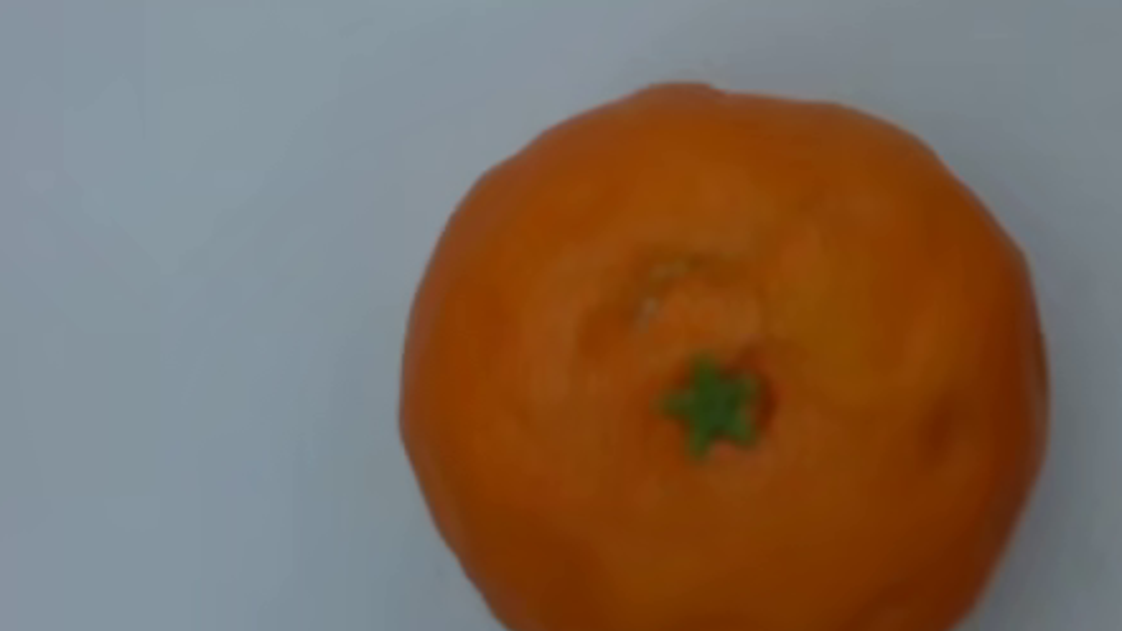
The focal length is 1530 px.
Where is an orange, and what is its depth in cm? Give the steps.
Pixel: (723, 390)
Endpoints: (406, 353), (1043, 445)
Span in pixels = sqrt((1043 - 406)^2 + (445 - 353)^2) = 644 px
True span: about 6.7 cm
Depth = focal length * true span / span in pixels = 1530 * 6.7 / 644 = 15.9 cm
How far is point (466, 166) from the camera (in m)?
0.203
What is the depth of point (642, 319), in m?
0.146
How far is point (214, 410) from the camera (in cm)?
20.8
